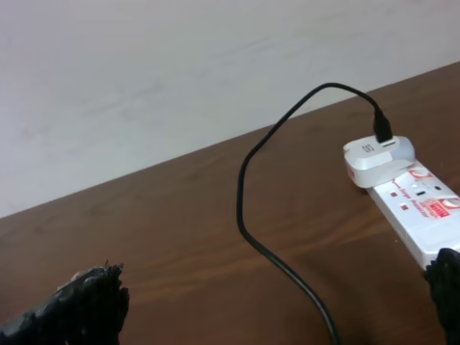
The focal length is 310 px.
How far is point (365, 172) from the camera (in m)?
0.325
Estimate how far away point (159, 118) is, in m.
0.593
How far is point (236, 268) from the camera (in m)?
0.335
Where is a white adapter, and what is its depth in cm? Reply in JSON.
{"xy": [378, 160], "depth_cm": 32.2}
